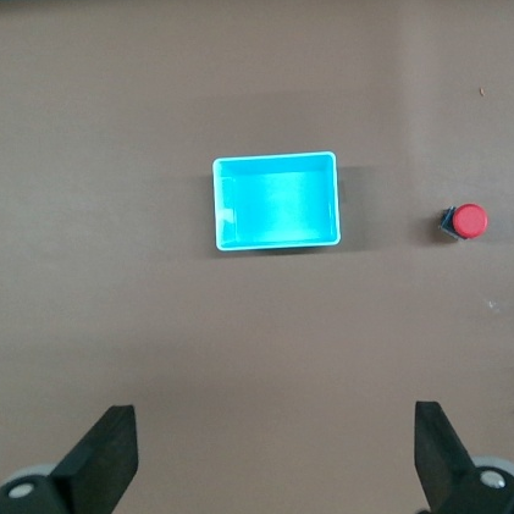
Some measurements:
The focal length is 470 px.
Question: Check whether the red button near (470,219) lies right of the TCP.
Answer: yes

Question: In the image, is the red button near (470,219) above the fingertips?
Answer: Yes.

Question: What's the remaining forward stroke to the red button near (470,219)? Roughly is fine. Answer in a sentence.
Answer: The approach-axis offset between the TCP and the red button near (470,219) is 15 in.

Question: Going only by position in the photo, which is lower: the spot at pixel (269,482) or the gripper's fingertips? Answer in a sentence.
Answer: In the photo, the spot at pixel (269,482) appears lower than the gripper's fingertips.

